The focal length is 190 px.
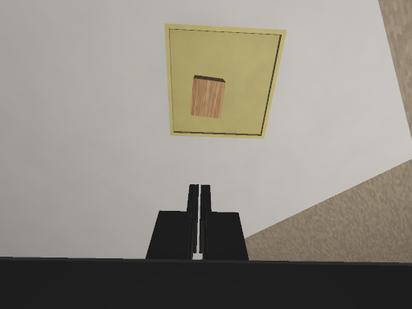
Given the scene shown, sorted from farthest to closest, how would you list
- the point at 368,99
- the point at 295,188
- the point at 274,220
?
the point at 274,220 > the point at 295,188 > the point at 368,99

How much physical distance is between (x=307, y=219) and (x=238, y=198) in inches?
64.28

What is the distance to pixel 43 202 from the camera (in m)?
0.432

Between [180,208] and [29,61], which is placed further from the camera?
[180,208]

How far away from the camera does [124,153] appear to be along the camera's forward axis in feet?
1.227

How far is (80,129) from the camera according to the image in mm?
348

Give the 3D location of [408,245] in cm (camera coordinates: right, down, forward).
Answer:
(209.1, 93.5, 192.4)

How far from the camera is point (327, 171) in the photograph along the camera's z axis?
400 millimetres

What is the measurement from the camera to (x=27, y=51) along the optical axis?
287 millimetres

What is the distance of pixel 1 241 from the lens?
495mm

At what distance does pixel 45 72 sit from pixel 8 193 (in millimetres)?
310

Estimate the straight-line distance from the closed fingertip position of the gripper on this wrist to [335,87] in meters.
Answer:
0.340

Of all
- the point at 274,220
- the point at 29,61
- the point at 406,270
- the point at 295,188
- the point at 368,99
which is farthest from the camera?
the point at 274,220

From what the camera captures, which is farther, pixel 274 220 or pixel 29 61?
pixel 274 220

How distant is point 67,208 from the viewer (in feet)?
1.449

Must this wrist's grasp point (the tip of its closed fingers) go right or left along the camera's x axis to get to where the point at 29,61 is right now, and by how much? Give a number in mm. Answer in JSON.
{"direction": "left", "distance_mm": 274}

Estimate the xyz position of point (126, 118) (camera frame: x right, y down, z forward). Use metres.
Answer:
(-0.144, -0.065, 0.339)

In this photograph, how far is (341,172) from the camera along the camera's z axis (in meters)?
0.401

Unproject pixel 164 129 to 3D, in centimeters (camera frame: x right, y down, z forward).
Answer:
(-7.9, -4.8, 34.9)

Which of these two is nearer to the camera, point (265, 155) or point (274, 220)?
point (265, 155)

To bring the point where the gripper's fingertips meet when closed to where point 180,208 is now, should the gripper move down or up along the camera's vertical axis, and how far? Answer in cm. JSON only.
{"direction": "down", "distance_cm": 10.4}

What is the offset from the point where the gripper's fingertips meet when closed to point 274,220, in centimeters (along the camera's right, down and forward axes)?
(17.7, 14.3, 36.9)

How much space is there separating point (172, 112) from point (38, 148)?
28.1 cm

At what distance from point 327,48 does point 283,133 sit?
0.485ft

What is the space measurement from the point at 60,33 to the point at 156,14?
147 millimetres

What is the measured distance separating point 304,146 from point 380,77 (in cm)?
15.8

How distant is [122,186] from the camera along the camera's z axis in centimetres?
41.3
